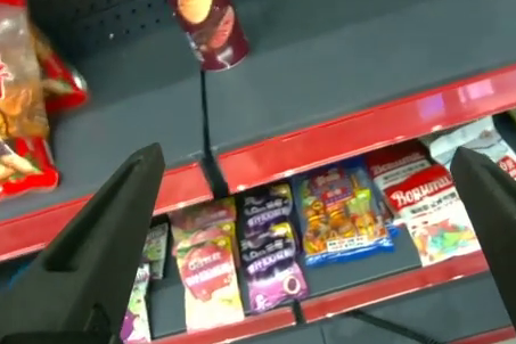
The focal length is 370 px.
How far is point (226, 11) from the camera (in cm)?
39.4
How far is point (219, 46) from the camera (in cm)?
41.1
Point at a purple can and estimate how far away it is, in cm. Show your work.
Location: (271, 269)
Edges: (240, 253), (296, 243)
Apparent span = √((296 − 240)² + (253 − 243)²) = 57 px
True span ≈ 11.4 cm
Depth = focal length × true span ÷ apparent span = 370 × 11.4 ÷ 57 = 74.0 cm
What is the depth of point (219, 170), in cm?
35.4
